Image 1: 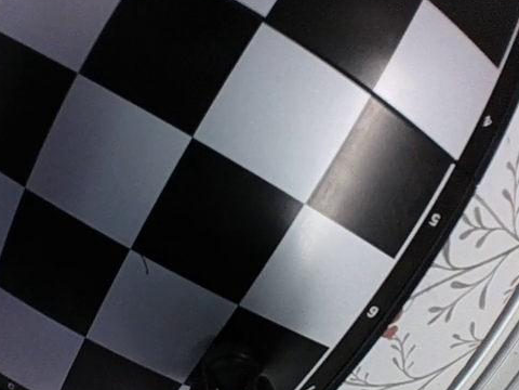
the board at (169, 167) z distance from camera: 0.083 metres
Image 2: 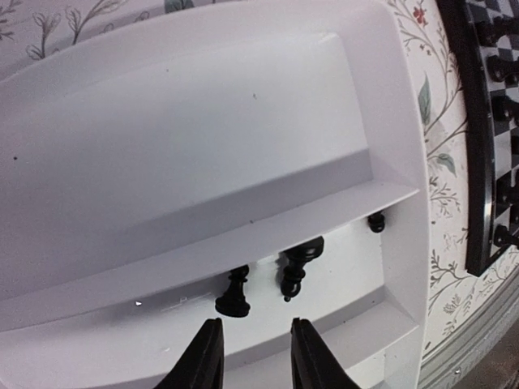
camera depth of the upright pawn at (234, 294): 0.113 metres
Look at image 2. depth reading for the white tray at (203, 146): 0.108 metres
